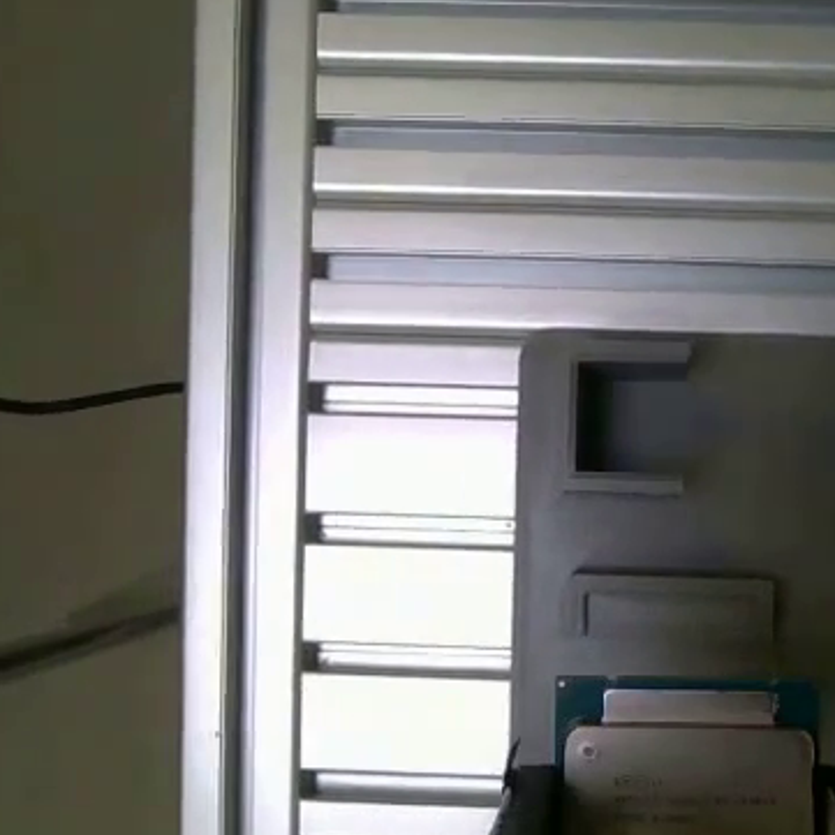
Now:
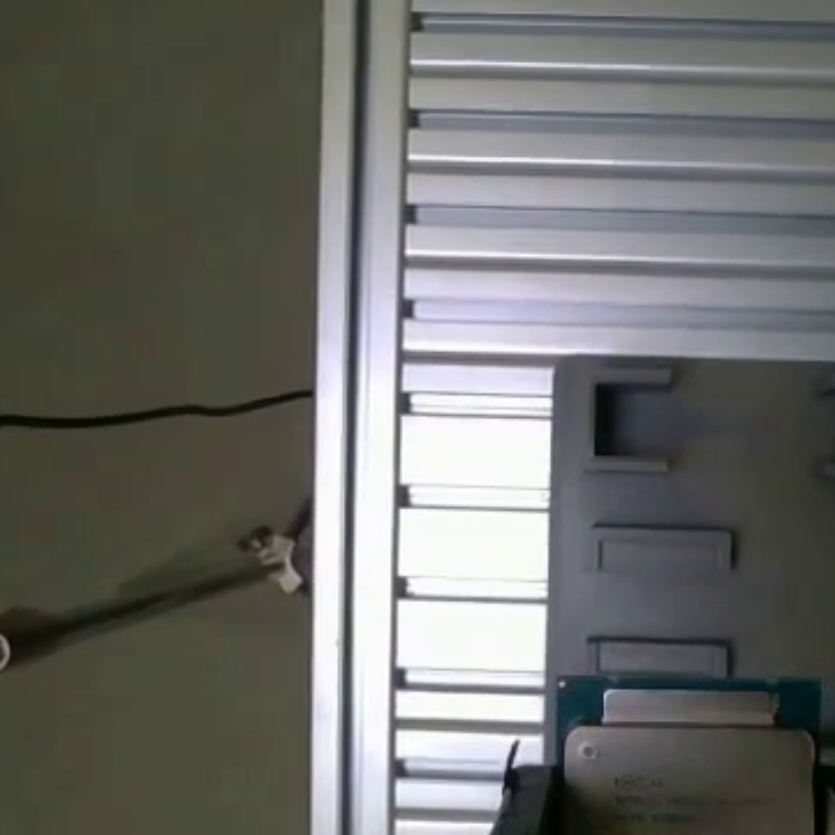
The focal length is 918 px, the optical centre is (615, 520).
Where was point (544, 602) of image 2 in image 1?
[507, 677]
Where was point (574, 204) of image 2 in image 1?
[551, 120]
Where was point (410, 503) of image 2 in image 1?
[321, 537]
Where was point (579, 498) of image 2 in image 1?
[556, 531]
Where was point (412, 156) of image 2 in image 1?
[324, 53]
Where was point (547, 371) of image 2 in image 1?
[511, 351]
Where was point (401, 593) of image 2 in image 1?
[309, 663]
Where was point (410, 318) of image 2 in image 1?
[321, 278]
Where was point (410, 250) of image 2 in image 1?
[321, 186]
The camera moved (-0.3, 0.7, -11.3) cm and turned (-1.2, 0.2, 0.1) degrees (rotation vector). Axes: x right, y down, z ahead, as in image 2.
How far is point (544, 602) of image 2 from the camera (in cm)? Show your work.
In image 1: (507, 677)
Lens distortion: small
Without the rotation = (507, 677) rotated by (1.2, -0.2, -0.1) degrees = (504, 658)
Parallax in y = 658 - 602 = 56 px
Pixels from centre = 658 - 520 = 138 px
Depth = (focal length · move down - pixels from centre · move ahead) / parallax = (918 · 0.7 - 138 · (-11.3)) / 56 = (642.6 - (-1559.4)) / 56 = 2202 / 56 = 39.3 cm
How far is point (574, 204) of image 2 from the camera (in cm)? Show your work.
In image 1: (551, 120)
Lens distortion: small
Without the rotation = (551, 120) rotated by (1.2, -0.2, -0.1) degrees = (546, 97)
Parallax in y = 97 - 204 = -107 px
Pixels from centre = 97 - 520 = -423 px
Depth = (focal length · move down - pixels from centre · move ahead) / parallax = (918 · 0.7 - (-423) · (-11.3)) / (-107) = (642.6 - 4779.9) / (-107) = -4137.3 / (-107) = 38.7 cm
